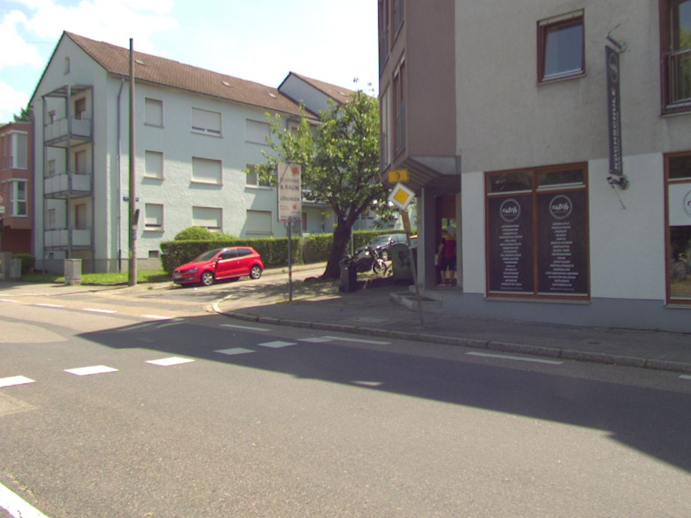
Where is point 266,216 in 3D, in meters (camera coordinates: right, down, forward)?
(-4.97, -2.68, 38.70)

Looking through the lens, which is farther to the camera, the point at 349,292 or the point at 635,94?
the point at 349,292

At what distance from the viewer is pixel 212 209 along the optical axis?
3565 centimetres

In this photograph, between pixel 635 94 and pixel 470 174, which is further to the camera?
pixel 470 174

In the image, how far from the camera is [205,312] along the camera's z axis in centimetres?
1581

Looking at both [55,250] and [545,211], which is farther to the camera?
[55,250]

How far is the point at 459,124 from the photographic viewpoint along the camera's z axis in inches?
513

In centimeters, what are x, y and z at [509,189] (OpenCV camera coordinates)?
(374, -154, 1371)

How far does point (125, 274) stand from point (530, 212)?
72.5 feet

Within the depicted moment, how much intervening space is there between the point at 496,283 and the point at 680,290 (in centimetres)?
340

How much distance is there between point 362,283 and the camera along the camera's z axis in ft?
65.8

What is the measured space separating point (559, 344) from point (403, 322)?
3.59 meters

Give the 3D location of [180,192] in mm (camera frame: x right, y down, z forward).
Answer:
(-9129, -3636, 33917)

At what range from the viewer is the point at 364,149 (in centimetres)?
2062

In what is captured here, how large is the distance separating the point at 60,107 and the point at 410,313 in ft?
94.1

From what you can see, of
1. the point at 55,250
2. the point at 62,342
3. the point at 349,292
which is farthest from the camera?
the point at 55,250

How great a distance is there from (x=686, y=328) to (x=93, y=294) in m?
20.9

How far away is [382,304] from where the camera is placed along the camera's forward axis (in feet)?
52.0

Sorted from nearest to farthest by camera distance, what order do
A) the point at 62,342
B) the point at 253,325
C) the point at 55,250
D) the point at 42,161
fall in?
the point at 62,342, the point at 253,325, the point at 55,250, the point at 42,161

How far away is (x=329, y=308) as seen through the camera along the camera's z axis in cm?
1525

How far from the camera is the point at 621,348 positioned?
8.77 m

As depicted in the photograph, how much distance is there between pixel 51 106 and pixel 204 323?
90.3 feet

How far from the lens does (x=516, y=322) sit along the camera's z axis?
1174cm
